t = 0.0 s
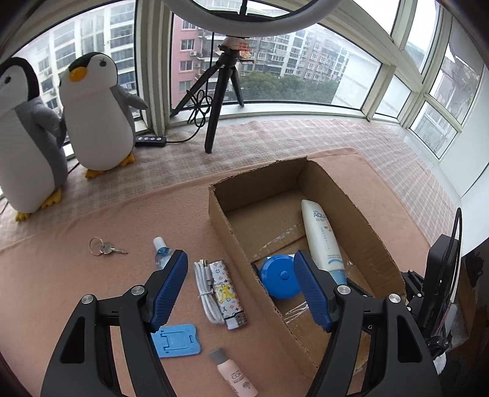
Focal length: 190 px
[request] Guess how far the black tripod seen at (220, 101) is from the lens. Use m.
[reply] 0.290
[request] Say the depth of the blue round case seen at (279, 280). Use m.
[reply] 0.175
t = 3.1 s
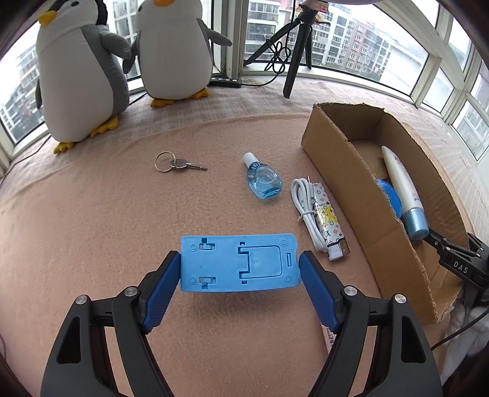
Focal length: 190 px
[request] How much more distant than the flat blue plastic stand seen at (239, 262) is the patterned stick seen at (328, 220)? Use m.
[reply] 0.053
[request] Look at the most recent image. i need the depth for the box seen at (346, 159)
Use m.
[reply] 0.151
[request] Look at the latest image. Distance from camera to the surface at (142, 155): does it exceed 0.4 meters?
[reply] no
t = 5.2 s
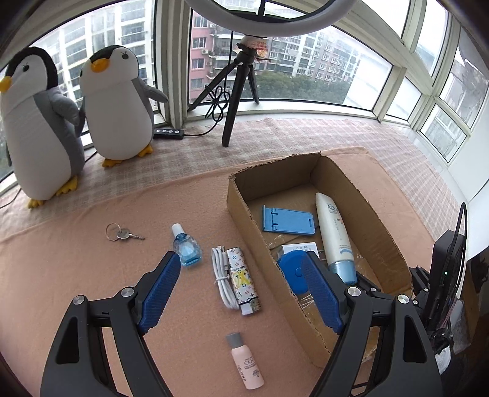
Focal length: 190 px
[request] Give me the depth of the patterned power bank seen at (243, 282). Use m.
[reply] 0.196
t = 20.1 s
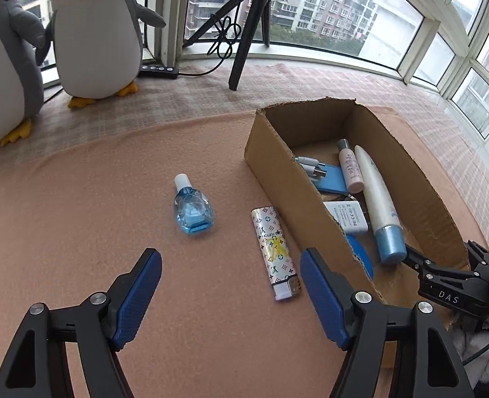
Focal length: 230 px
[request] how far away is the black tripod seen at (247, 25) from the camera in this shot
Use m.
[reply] 0.263
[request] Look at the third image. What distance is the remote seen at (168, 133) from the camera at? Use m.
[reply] 0.341
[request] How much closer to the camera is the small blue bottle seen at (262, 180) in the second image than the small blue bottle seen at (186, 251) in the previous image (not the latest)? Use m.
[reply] 0.028
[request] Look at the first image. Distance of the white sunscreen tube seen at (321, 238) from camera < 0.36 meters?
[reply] yes
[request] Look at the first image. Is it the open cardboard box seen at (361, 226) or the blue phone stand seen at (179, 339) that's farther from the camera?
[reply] open cardboard box
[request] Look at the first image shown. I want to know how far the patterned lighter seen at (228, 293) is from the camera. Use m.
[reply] 0.187
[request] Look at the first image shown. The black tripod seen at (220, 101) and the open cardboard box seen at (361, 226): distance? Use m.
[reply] 0.296
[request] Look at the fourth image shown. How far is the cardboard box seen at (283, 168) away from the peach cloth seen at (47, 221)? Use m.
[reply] 0.214
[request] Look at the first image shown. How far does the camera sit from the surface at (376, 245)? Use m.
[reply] 0.201
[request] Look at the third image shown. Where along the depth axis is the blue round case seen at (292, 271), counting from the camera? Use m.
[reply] 0.181
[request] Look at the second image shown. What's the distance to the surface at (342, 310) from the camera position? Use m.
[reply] 0.061
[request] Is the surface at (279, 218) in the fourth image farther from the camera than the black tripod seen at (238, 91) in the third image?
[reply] no
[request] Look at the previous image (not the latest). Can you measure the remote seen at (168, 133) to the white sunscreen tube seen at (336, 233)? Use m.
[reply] 0.344
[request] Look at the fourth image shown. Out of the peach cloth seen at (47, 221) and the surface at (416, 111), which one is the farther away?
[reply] surface at (416, 111)
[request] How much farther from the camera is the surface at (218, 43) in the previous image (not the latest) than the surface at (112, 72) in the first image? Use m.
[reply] 0.121
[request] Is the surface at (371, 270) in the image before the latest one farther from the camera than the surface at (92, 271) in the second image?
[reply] yes
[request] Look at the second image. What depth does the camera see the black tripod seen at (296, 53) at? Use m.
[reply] 0.244
